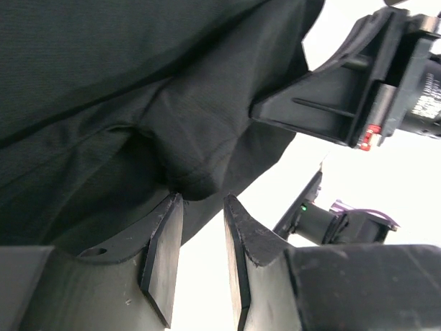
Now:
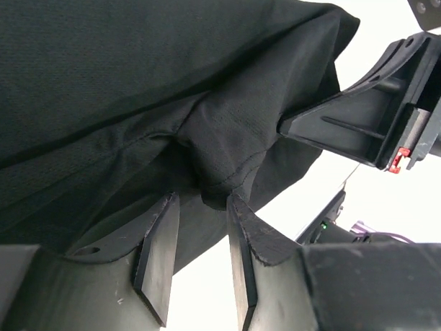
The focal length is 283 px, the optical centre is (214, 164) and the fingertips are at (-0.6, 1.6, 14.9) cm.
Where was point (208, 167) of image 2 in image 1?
[174, 158]
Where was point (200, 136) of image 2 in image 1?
[163, 126]
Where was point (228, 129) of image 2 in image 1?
[194, 117]
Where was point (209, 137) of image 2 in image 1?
[173, 126]
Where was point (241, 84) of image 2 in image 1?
[205, 68]
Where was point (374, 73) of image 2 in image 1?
[342, 50]
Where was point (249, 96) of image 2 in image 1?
[215, 80]
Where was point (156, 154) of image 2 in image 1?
[117, 148]
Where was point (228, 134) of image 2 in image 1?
[194, 122]
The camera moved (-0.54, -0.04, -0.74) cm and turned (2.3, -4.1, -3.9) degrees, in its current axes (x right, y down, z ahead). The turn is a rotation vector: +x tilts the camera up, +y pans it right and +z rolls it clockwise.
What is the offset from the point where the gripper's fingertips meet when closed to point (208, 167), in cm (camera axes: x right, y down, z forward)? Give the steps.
Match in image 1: (174, 158)
Lens distortion: small, but the point shifts too little to triangulate reliably
Depth by eye ≈ 15.3 cm
Right of the camera = (x − centre x) × depth ÷ focal length = (208 − 214) × 15.3 ÷ 283 = -0.3 cm
Down from the camera = (y − centre y) × depth ÷ focal length = (167 − 164) × 15.3 ÷ 283 = 0.2 cm
From the fingertips = (right, down, depth) − fingertips = (-0.3, 0.2, 15.3) − (-0.6, 1.6, 14.9) = (0.3, -1.4, 0.4) cm
Between the fingers? maybe
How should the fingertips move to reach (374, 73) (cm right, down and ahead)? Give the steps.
Match in image 1: (342, 50)
Lens distortion: small
With the camera's turn undone = (342, 50) rotated by (-2.3, 4.1, 3.9) degrees = (372, 69)
Parallax in y = 69 − 73 = -4 px, too small to triangulate
Depth by eye ≈ 22.5 cm
Right of the camera ≈ 12.9 cm
Down from the camera ≈ -7.3 cm
From the fingertips = (right, down, depth) − fingertips = (12.9, -7.3, 22.5) − (-0.6, 1.6, 14.9) = (13.5, -8.9, 7.6) cm
Between the fingers? no
